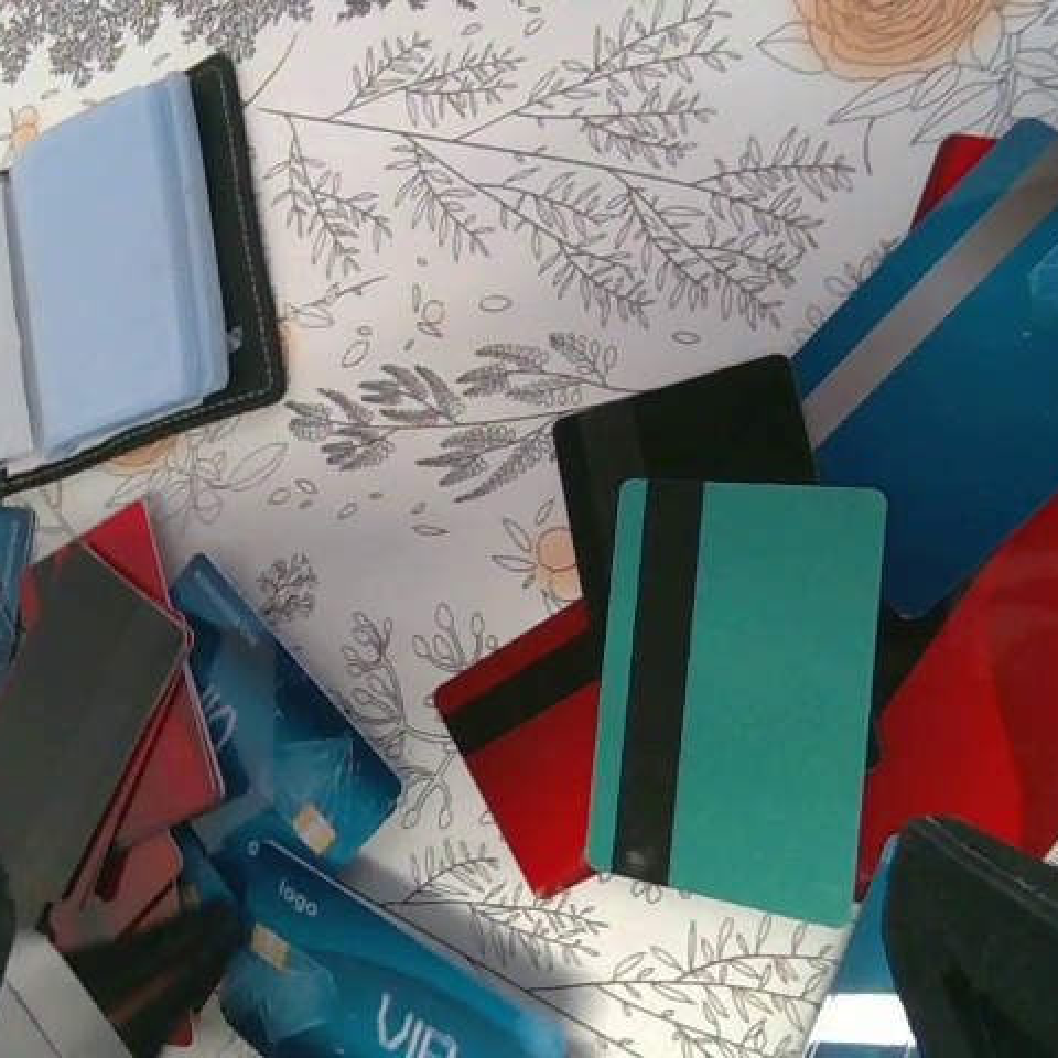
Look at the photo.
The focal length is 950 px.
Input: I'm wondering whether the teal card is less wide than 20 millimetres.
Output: Nope.
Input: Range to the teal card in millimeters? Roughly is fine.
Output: Estimated at 195 millimetres.
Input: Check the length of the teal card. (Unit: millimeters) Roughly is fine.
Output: I'd guess 84 millimetres.
